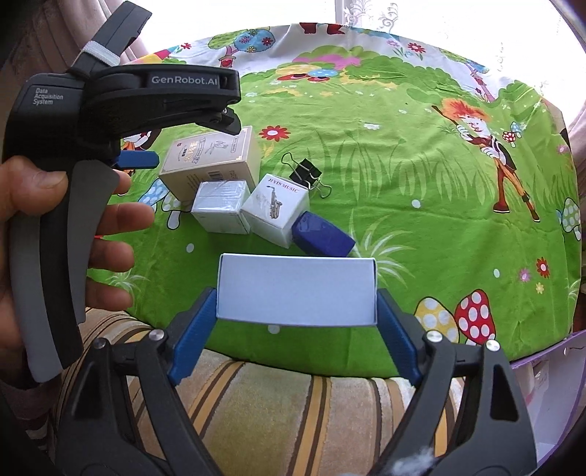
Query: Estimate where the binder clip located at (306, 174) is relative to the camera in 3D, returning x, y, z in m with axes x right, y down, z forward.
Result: (0.009, -0.050, 0.210)
